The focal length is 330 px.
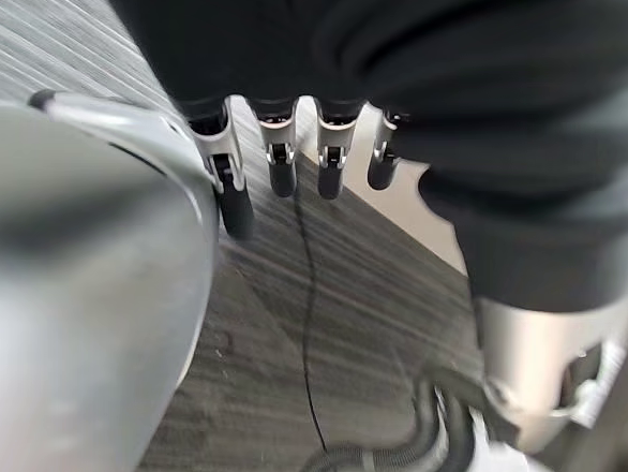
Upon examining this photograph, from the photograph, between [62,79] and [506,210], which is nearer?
[506,210]

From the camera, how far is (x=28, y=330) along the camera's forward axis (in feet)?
0.361

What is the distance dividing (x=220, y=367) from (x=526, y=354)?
0.702m

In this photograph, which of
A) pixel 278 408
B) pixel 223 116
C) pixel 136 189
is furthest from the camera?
pixel 278 408

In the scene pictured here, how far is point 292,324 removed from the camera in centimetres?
75.0

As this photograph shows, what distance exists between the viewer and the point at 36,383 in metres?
0.110

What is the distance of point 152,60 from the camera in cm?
7.8

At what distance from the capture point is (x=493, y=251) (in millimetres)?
67

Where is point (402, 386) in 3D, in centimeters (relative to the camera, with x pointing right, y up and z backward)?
(25.6, -43.7, -93.0)

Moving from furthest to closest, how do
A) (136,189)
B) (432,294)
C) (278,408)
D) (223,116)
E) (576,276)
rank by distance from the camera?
(432,294), (278,408), (136,189), (223,116), (576,276)

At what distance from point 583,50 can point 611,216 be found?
0.084ft

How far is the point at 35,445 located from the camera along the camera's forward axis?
0.111 meters

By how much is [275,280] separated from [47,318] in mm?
611

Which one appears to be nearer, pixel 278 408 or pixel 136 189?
pixel 136 189

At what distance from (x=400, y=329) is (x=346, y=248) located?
0.983 ft

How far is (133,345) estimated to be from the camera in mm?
132

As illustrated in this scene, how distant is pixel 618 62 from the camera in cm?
4.2

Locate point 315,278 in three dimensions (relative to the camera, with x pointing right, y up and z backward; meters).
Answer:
(0.004, -0.098, -0.763)

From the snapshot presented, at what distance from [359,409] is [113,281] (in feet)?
2.916

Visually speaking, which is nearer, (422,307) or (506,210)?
(506,210)

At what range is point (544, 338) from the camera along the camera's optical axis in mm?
72

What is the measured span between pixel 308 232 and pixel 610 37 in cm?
70.2

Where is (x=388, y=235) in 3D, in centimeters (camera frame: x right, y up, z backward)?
(18.8, 0.0, -83.7)
